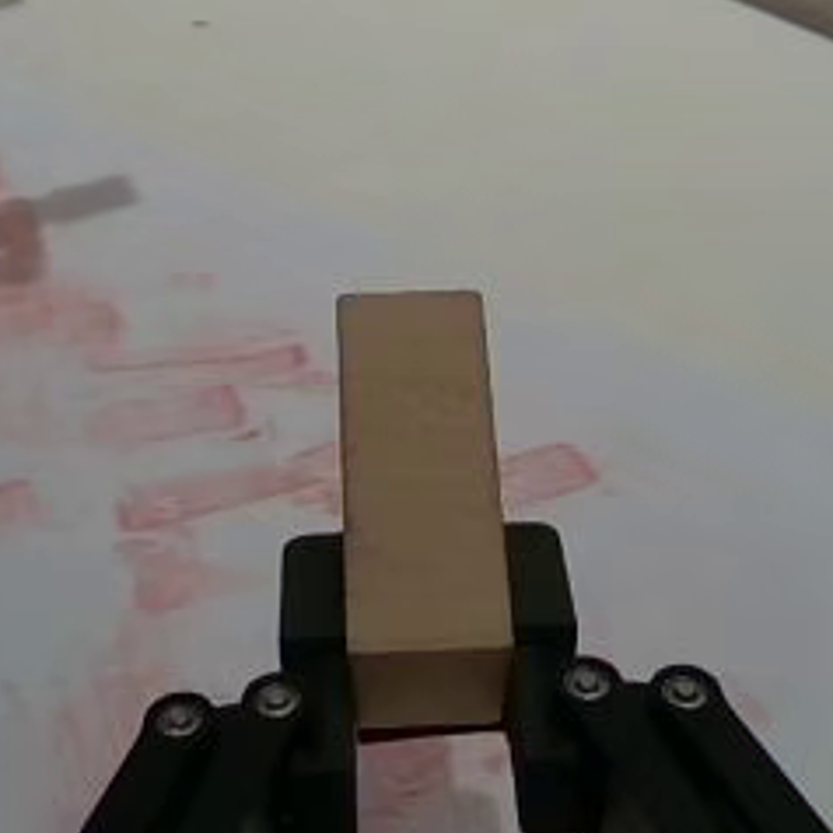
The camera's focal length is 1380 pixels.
What is the true length of the small rectangular stamp, not its size in pixels? Measure in metres. Digits only. 0.052
0.008 metres of clearance, enough for the small rectangular stamp? No
